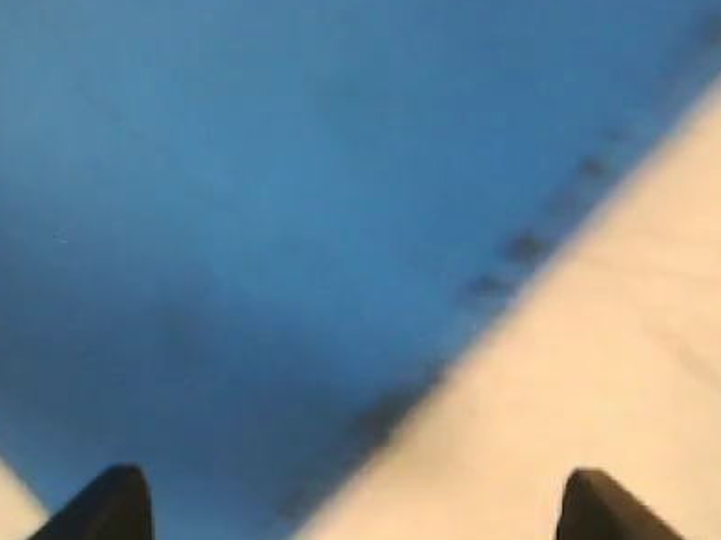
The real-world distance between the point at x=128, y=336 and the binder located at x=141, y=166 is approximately 0.037 m.
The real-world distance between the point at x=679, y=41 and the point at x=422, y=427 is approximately 0.071 m.
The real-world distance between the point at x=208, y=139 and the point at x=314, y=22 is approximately 0.030 m.
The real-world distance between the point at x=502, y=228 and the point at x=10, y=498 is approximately 0.157 m.
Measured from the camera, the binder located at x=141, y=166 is 0.167 m away.
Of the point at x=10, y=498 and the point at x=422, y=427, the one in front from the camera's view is the point at x=422, y=427.
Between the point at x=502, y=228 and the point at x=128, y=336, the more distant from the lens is the point at x=128, y=336.
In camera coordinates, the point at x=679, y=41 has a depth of 0.109 m.
